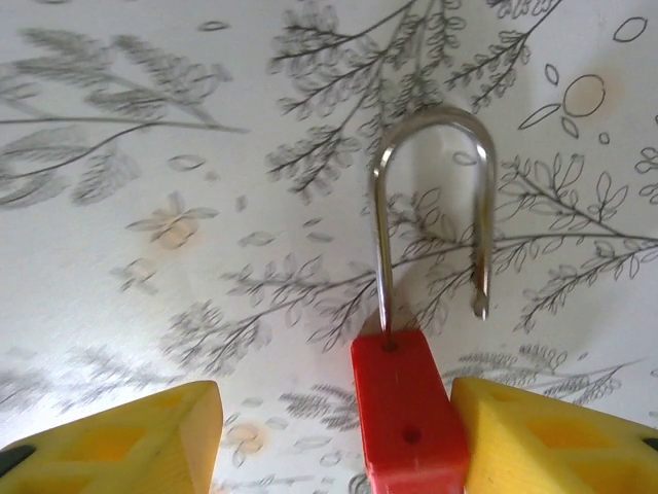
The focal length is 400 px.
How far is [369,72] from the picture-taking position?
8.0 centimetres

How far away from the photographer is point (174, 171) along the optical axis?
0.087 meters

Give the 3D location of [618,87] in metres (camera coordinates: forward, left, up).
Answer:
(0.085, -0.061, 0.034)

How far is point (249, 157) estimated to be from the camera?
0.087 meters

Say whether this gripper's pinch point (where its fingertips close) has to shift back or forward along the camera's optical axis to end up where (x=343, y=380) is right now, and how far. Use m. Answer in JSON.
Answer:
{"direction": "forward", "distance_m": 0.026}

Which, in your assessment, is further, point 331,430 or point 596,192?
point 331,430

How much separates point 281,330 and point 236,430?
0.140 feet

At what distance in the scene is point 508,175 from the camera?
0.093 meters

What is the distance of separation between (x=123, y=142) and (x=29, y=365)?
7.2 cm

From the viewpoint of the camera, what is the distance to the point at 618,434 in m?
0.065

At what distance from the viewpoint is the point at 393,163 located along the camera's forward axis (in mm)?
89

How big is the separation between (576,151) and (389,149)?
1.72 inches

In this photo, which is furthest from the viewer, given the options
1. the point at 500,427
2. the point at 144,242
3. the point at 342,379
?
the point at 342,379

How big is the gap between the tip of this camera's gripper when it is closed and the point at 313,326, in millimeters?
22

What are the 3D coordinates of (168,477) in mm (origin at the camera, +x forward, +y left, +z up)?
(65, 27, -38)

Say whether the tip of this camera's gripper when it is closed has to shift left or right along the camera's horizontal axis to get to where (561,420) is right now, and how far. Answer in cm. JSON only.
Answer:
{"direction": "right", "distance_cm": 4.0}

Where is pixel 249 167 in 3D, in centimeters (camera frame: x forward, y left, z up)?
(8.7, 1.8, 1.7)

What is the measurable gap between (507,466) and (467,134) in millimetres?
65

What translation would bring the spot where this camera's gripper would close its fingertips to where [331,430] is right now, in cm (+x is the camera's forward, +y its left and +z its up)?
(3.6, 0.1, -2.4)

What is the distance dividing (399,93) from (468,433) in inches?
2.88

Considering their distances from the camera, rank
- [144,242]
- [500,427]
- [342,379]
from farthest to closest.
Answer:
1. [342,379]
2. [144,242]
3. [500,427]

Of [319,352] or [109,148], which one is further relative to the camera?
[319,352]

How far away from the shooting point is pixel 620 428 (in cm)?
6.7

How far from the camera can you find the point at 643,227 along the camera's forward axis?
0.334 feet

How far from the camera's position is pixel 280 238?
96mm

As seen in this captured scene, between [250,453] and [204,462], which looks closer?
[204,462]

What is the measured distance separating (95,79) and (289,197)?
4.4cm
